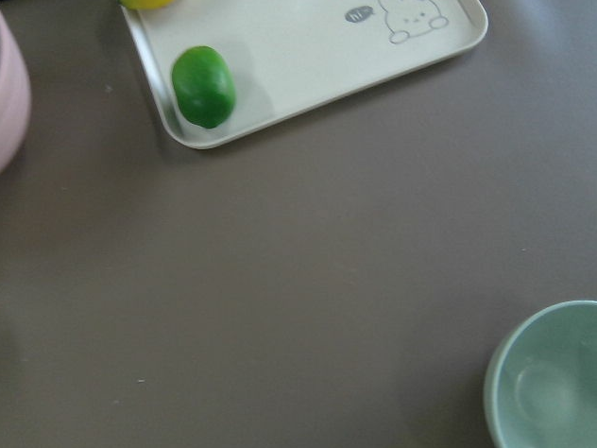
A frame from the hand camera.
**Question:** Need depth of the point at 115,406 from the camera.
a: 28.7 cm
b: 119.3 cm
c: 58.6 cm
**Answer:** a

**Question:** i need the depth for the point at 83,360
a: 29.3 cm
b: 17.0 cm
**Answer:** a

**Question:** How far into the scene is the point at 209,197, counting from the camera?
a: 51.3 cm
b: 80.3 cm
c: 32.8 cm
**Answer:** c

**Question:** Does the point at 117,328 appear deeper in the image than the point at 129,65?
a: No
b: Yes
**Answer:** a

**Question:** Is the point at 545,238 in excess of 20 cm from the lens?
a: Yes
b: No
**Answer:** a

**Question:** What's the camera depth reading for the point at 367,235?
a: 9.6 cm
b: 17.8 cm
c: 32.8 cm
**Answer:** c

